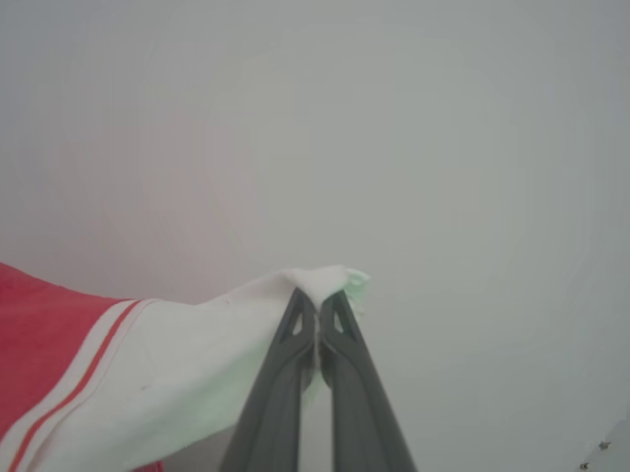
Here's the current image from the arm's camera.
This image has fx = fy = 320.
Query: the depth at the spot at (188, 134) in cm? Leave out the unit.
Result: 26.7
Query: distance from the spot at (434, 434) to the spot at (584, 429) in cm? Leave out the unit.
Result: 13.9
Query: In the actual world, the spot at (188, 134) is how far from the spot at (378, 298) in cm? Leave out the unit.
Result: 21.2
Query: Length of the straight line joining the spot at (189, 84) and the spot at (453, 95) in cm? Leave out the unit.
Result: 21.3
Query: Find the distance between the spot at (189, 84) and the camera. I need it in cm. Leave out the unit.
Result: 26.5
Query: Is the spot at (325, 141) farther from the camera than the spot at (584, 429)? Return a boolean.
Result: false
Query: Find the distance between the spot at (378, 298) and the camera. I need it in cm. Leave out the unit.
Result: 28.5
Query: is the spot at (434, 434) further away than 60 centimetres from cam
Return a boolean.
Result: false
